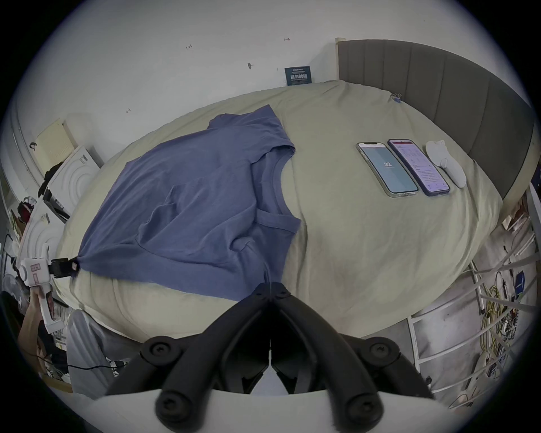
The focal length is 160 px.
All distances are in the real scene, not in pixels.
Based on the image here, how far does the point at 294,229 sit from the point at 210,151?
11.24 inches

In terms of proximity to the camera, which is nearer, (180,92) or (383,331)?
(383,331)

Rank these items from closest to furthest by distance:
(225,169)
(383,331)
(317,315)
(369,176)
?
1. (317,315)
2. (383,331)
3. (369,176)
4. (225,169)

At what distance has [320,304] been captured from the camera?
143mm

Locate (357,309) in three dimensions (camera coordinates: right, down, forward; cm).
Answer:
(8.9, 9.5, 13.0)

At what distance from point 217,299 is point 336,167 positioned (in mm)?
267

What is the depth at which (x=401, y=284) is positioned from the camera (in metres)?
0.131

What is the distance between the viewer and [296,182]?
0.805 feet

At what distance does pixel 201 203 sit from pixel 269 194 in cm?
11.3

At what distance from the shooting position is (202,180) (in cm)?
28.2

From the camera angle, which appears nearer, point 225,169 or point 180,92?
point 225,169

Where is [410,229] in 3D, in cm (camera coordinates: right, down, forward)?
(19.1, 1.7, 16.4)

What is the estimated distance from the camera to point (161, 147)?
44.3 centimetres

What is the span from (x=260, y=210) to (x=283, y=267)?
0.082m

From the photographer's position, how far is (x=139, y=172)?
1.281 feet

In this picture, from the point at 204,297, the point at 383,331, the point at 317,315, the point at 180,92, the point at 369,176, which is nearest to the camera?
the point at 317,315

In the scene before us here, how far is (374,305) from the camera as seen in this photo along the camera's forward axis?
0.128 metres

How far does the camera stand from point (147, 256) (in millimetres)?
203

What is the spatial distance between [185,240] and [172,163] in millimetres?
263

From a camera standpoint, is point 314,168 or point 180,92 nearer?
point 314,168

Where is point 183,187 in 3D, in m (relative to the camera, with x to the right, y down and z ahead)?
(-0.175, -0.058, 0.285)

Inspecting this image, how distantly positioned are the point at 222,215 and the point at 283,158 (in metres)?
0.156

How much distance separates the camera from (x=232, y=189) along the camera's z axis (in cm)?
24.9
